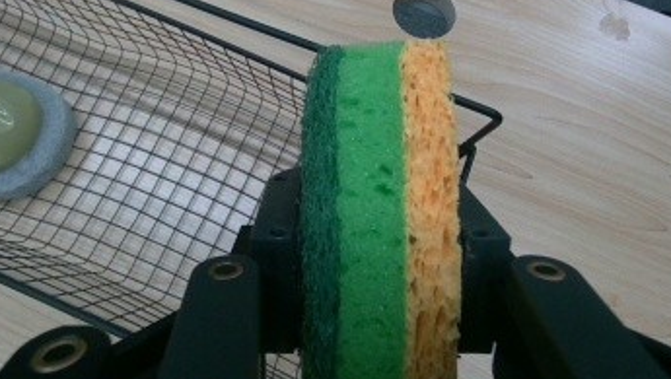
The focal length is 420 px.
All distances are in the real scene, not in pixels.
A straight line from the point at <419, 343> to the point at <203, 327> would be 3.2 cm long.
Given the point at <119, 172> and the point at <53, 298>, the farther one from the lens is the point at <119, 172>.
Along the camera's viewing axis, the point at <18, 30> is 29.0 cm out.
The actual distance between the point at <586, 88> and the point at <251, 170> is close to 25.3 cm.
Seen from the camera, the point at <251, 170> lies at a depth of 27.7 cm.
